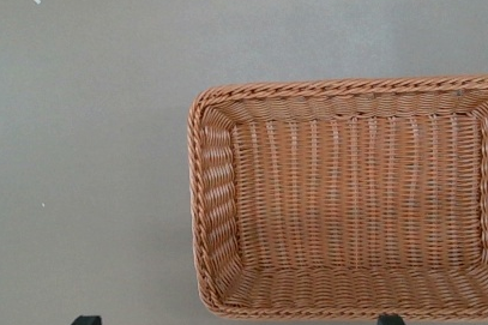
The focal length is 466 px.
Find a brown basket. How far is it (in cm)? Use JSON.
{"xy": [362, 193], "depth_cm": 51.6}
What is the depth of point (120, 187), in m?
0.549
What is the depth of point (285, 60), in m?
0.519
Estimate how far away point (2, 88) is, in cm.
55.7
